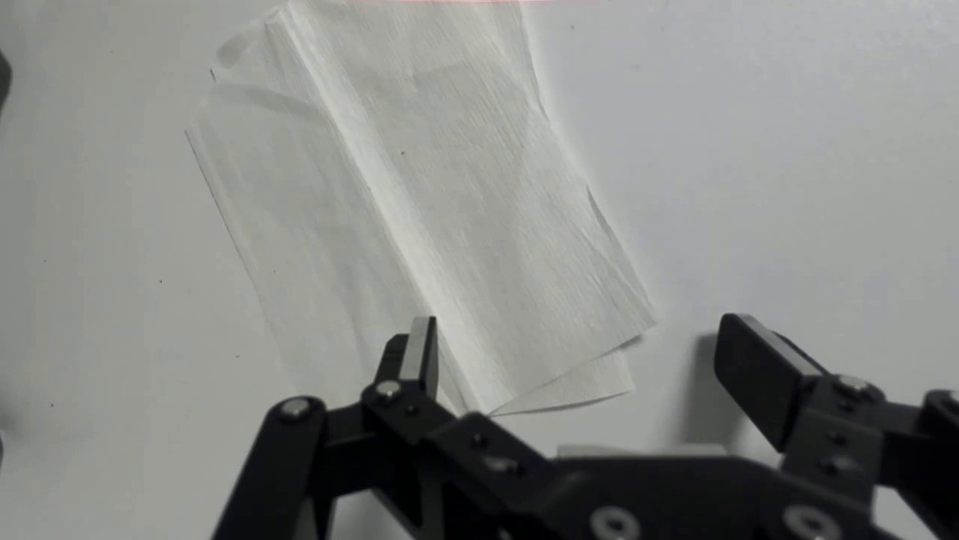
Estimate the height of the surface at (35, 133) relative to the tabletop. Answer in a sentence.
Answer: The surface at (35, 133) is 0.0cm above the tabletop.
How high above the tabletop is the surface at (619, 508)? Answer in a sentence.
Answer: The surface at (619, 508) is 10.3cm above the tabletop.
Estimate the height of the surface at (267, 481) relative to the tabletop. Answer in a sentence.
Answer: Measured up from the tabletop, the surface at (267, 481) is at 11.3cm.
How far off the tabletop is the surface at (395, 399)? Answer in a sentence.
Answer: The surface at (395, 399) is 8.3cm above the tabletop.
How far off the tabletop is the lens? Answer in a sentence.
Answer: The camera is 17.8cm above the tabletop.
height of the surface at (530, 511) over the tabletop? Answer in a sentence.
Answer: The surface at (530, 511) is 10.9cm above the tabletop.
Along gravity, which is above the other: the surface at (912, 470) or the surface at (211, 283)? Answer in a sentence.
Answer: The one that's higher is the surface at (912, 470).
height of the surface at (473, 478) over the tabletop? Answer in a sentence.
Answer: Measured up from the tabletop, the surface at (473, 478) is at 10.3cm.
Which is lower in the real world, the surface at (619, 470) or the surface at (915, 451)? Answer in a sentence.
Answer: Of the surface at (619, 470) and the surface at (915, 451), the surface at (915, 451) is lower.
